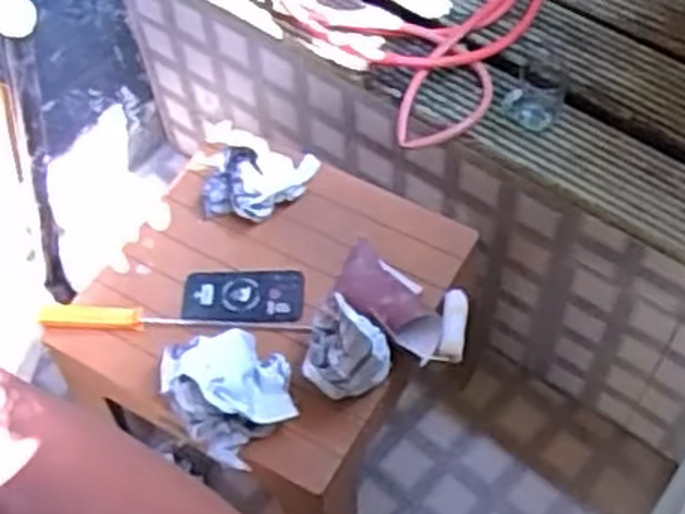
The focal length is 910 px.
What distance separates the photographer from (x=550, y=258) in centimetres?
138.3

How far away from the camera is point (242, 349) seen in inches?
44.76

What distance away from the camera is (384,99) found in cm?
136.2

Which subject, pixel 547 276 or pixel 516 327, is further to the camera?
pixel 516 327

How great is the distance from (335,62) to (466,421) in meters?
0.690

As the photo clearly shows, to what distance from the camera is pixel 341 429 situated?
3.791 feet

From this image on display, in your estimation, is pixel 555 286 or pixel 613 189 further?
pixel 555 286

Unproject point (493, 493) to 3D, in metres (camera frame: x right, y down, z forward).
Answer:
(0.265, 0.414, 1.579)

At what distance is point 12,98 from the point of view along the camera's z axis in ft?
3.284

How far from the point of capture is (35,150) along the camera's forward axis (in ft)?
3.535

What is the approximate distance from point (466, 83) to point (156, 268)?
0.529 meters

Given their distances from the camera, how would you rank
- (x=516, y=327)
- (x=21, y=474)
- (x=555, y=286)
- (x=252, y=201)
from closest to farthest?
1. (x=21, y=474)
2. (x=252, y=201)
3. (x=555, y=286)
4. (x=516, y=327)

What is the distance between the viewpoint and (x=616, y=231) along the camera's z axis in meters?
1.257

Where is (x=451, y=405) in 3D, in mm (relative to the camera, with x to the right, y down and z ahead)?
(201, 273, 1665)

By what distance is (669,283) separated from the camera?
125.8cm

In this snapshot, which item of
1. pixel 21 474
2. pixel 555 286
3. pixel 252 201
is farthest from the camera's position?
pixel 555 286

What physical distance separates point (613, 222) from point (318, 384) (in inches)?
18.41

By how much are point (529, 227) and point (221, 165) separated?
18.37 inches

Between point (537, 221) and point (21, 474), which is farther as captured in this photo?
point (537, 221)

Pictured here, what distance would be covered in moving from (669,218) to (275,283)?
1.800 feet

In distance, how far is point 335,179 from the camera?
1.375 metres

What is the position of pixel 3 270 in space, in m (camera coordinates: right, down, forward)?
(-0.451, 0.018, 1.227)

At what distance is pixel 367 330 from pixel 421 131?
0.352 meters
